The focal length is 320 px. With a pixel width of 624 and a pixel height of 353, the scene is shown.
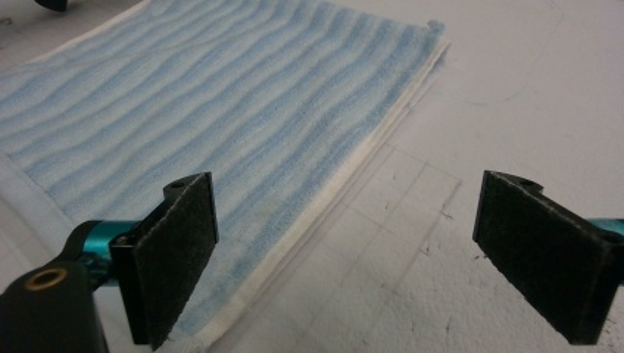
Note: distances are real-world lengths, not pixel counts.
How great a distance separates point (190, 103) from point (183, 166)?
0.06 m

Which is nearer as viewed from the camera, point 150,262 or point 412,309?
point 150,262

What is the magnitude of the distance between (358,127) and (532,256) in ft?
0.43

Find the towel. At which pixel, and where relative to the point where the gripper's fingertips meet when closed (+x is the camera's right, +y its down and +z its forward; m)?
(222, 111), offset (-0.067, -0.049, 0.096)

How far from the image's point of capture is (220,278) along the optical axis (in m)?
0.14

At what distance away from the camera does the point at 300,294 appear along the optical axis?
136 millimetres

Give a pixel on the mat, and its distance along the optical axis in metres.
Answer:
(234,127), 0.199 metres

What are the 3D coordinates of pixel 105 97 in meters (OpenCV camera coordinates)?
(-0.146, -0.055, 0.224)

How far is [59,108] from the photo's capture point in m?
0.22

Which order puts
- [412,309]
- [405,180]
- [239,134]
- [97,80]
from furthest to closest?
[97,80]
[239,134]
[405,180]
[412,309]

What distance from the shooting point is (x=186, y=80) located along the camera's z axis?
0.23m

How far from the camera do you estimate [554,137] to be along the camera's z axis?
181 mm

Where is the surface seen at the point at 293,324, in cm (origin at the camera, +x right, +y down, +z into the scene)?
(-0.7, 6.0, 12.9)

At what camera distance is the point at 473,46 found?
0.24 m

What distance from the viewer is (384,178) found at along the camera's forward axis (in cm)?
17.0

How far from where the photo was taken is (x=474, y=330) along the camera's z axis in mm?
124

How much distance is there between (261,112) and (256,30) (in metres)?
0.10

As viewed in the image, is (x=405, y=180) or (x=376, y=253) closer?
(x=376, y=253)

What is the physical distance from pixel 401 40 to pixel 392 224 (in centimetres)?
16.3
